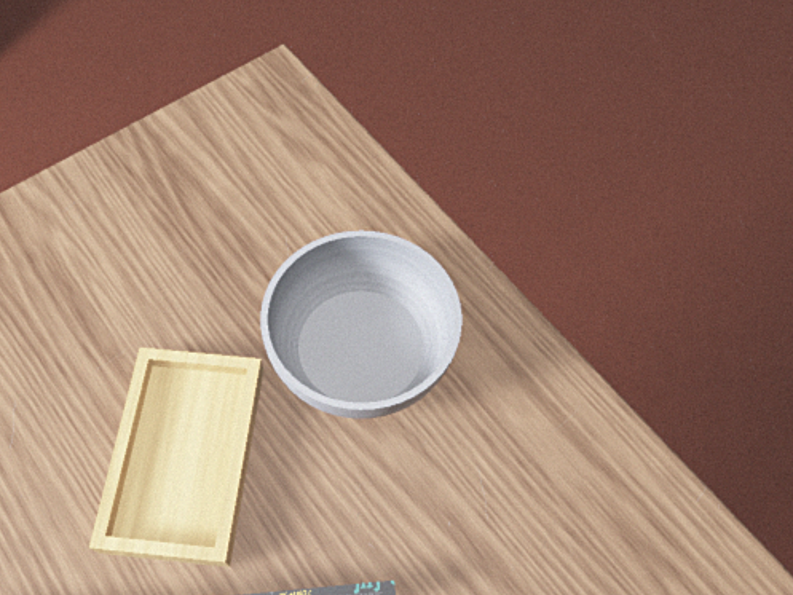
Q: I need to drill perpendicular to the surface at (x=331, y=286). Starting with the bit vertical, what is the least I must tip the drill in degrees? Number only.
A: 53
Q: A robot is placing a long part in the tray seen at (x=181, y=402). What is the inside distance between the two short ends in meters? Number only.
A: 0.097
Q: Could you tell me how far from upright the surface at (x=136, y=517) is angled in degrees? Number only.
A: 90
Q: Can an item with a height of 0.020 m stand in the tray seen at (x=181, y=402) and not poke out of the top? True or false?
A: false
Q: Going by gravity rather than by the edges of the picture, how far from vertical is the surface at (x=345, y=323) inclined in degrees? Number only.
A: 90
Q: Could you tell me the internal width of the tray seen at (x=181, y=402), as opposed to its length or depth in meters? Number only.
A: 0.055
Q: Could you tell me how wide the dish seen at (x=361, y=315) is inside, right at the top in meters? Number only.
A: 0.100
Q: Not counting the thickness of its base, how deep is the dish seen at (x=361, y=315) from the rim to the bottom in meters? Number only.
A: 0.039
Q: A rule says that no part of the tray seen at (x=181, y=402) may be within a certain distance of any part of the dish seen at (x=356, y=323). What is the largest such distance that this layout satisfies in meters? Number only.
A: 0.008
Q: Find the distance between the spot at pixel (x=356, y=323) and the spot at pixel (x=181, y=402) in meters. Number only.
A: 0.109
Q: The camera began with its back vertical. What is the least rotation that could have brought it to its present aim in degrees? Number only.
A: 61
